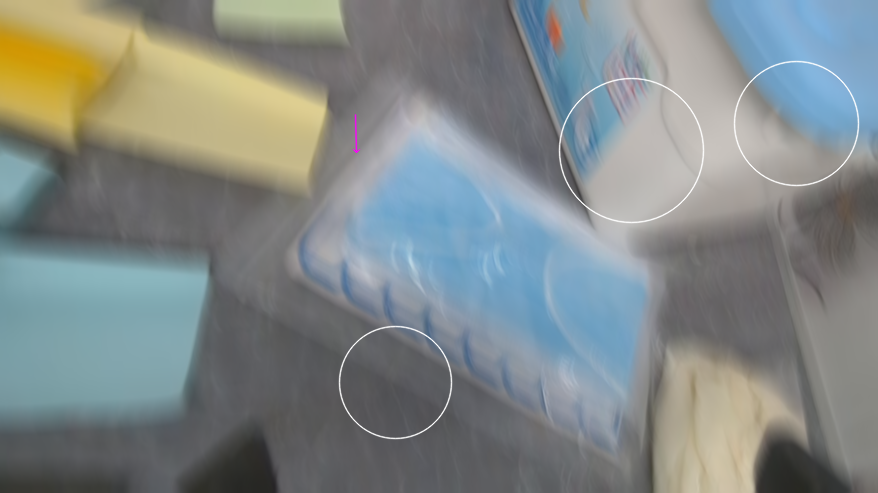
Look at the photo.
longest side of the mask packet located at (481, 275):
23 cm
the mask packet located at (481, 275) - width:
16 cm
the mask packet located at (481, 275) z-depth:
30 cm
